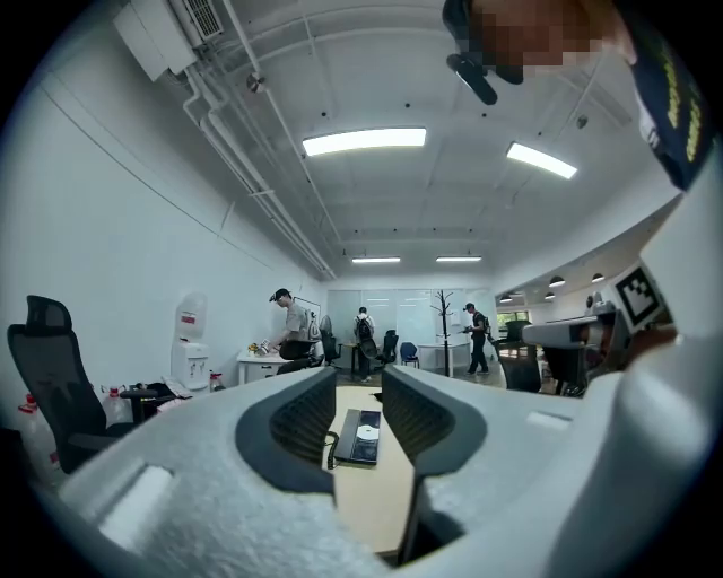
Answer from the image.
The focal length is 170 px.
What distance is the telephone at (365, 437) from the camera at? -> 0.4 metres
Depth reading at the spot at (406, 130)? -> 1.2 metres
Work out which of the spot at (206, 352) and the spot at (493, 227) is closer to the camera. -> the spot at (206, 352)
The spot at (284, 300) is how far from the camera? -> 2.2 metres
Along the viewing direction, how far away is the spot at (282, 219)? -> 2.5 metres
